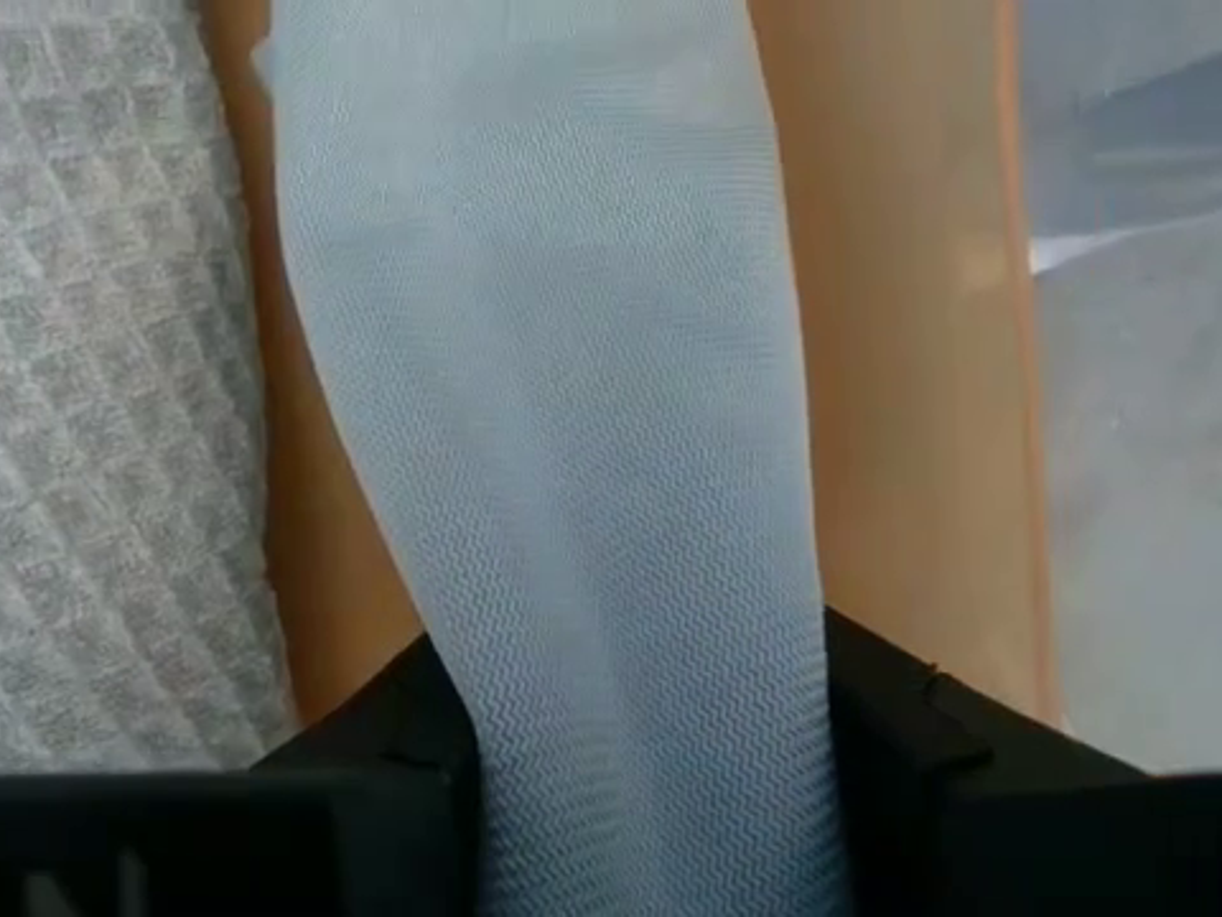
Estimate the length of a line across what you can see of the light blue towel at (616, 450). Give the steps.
True span ≈ 4.6 cm
Endpoints: (362, 476), (806, 432)
Span in the image = √((806 - 362)² + (476 - 432)²) = 446 px
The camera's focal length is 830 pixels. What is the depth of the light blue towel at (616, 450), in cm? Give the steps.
Depth = focal length × true span / span in the image = 830 × 4.6 / 446 = 8.6 cm
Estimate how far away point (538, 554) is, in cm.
8.0
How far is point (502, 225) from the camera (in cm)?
8.7
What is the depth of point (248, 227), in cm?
11.5
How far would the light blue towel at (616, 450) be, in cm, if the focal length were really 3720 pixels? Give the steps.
Depth = focal length × true span / span in the image = 3720 × 4.6 / 446 = 38.4 cm
